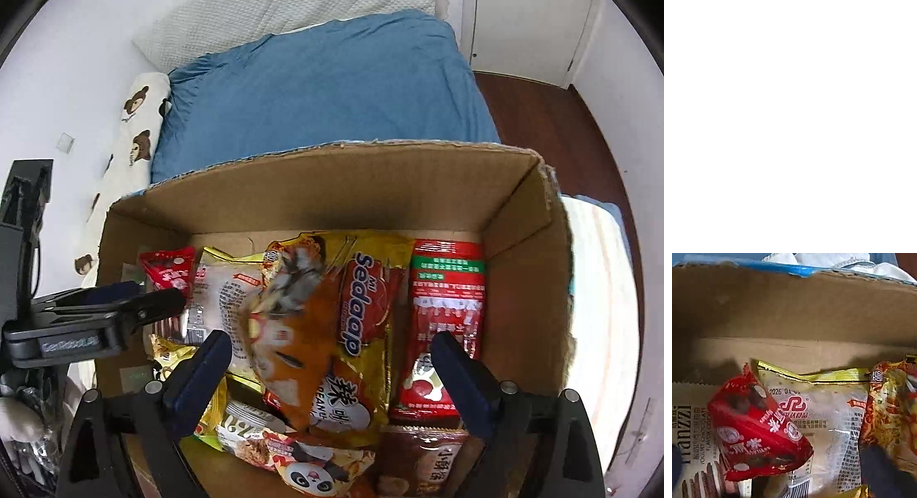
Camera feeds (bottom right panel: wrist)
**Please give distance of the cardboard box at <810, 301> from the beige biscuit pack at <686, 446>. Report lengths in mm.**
approx 99 millimeters

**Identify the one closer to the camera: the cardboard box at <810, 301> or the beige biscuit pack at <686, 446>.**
The cardboard box.

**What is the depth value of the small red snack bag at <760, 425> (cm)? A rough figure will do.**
Somewhere near 11 centimeters.

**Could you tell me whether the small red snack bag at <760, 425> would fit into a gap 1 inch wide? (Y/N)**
N

